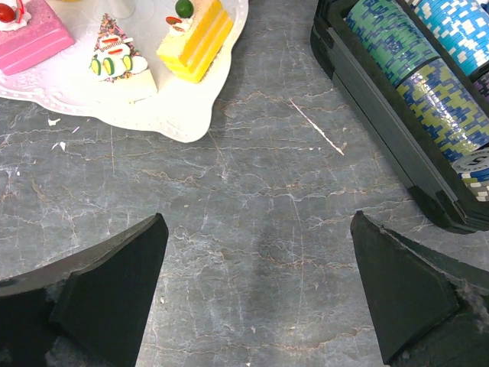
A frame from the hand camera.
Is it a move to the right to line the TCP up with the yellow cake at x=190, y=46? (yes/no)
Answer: No.
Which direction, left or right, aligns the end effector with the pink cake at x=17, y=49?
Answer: left
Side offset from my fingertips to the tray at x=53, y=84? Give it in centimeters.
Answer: 18.3 left
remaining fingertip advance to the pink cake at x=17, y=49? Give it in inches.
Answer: 7.2
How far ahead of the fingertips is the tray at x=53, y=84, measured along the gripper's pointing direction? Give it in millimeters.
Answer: 170
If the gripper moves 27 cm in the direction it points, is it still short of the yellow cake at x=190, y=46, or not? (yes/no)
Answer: No.
